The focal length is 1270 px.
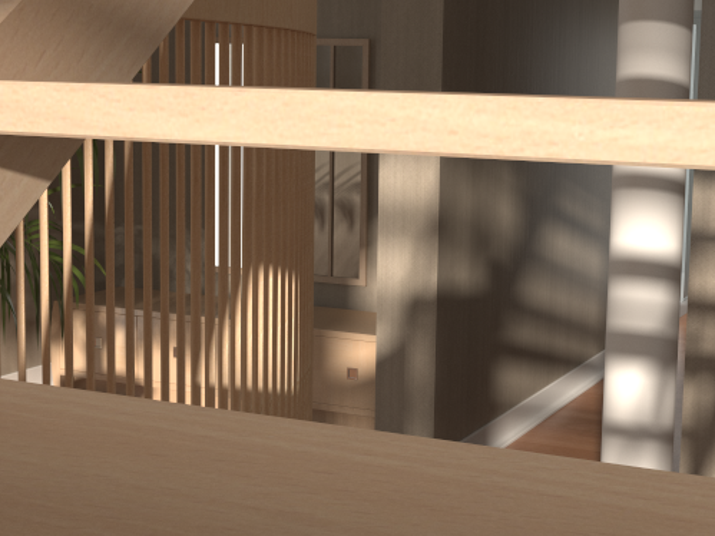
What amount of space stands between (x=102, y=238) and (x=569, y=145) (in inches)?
248

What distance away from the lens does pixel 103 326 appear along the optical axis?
6.13 meters

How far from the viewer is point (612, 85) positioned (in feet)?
21.6

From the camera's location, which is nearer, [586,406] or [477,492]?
[477,492]

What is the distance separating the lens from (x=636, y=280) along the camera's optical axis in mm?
3366

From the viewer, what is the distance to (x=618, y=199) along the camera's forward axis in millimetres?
3386

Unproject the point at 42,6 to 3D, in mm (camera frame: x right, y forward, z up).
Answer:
(-221, 920, 185)

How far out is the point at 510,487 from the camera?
555 mm

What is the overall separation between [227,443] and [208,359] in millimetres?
843

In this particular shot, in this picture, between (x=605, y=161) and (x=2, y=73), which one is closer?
(x=605, y=161)

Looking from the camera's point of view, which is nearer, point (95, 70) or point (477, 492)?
point (477, 492)

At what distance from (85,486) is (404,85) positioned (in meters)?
4.23

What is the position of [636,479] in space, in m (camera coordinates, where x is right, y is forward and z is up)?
(0.13, 0.57, -0.10)

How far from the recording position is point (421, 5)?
4.64m

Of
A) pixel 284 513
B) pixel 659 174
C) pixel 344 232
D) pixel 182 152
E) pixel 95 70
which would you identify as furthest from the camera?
pixel 344 232

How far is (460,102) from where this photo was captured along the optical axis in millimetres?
607

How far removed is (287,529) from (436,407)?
4361 millimetres

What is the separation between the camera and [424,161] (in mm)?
4711

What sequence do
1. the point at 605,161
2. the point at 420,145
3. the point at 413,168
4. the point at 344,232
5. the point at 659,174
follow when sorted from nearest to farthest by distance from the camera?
1. the point at 605,161
2. the point at 420,145
3. the point at 659,174
4. the point at 413,168
5. the point at 344,232

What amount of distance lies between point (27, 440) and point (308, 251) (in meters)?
1.10

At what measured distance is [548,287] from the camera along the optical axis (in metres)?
5.91

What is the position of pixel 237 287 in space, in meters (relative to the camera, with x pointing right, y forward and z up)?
(-0.14, 1.49, -0.02)

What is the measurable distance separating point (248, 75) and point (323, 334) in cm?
414
